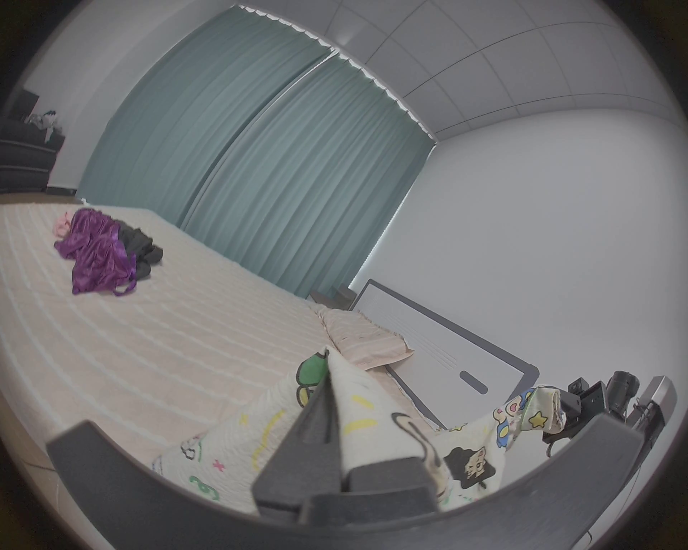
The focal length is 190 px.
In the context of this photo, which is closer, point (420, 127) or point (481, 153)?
point (481, 153)

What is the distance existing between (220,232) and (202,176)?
533 mm

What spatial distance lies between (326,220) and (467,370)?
1640 millimetres

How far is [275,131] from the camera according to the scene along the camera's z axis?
1383 mm

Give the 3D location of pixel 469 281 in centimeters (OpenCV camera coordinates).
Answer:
(72.1, 3.6, 92.9)

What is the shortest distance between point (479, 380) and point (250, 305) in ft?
3.651

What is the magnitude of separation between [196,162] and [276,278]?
1.318m

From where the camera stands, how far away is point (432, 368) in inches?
32.77

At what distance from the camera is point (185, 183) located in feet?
4.010

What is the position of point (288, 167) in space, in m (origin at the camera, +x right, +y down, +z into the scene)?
(-0.494, -0.988, 1.527)

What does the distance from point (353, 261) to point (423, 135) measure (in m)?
1.889

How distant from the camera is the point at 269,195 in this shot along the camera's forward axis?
1.534 metres

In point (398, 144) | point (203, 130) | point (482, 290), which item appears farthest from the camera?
point (398, 144)

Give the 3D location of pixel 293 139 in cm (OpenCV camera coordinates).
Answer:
(-46.1, -126.5, 146.2)

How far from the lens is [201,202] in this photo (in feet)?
4.312

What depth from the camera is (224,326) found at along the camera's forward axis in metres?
0.576

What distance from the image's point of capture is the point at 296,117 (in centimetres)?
140.6

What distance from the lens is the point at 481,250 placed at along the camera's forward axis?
3.100ft

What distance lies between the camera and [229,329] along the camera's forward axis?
575 millimetres

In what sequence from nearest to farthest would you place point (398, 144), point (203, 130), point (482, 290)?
point (482, 290) → point (203, 130) → point (398, 144)

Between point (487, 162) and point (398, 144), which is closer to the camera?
point (487, 162)

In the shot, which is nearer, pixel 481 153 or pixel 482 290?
pixel 482 290

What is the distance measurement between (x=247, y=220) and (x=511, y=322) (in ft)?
6.462
